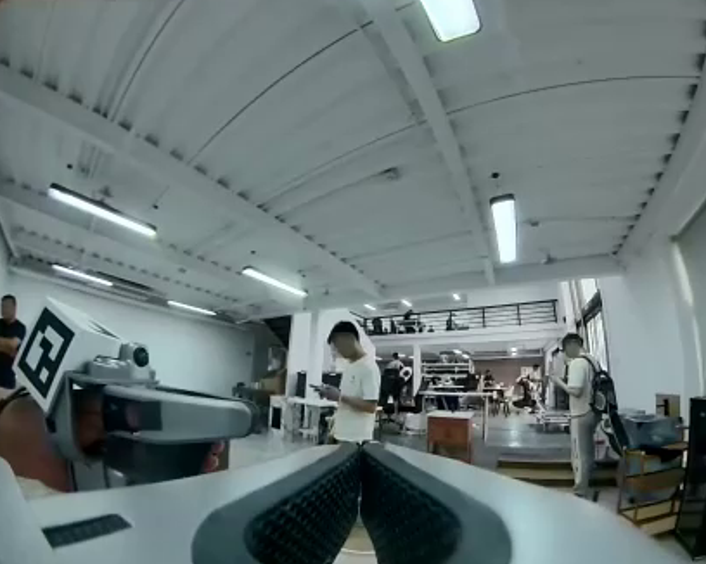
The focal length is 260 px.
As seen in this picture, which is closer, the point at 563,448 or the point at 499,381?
the point at 563,448

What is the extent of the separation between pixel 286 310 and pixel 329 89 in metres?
4.430

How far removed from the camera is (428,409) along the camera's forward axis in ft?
13.605

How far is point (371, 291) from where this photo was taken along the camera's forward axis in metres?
4.536

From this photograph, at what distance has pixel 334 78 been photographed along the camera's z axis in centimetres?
140.1

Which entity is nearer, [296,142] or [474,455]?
[296,142]

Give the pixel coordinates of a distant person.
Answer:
(357,383)

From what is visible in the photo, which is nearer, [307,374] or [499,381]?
[307,374]

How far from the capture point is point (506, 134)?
161.0 centimetres

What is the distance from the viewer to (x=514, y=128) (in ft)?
5.098

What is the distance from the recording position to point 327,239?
3239 mm

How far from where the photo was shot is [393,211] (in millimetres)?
2651

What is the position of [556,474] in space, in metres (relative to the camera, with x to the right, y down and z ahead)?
(2.384, 2.184, 2.048)

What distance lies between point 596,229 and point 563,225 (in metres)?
0.474

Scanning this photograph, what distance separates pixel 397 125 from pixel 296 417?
4894mm

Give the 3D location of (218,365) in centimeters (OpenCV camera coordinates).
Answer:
(-315.5, 190.1, 552.0)

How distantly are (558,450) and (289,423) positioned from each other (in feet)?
14.663

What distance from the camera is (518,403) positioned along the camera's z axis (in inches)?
200.94
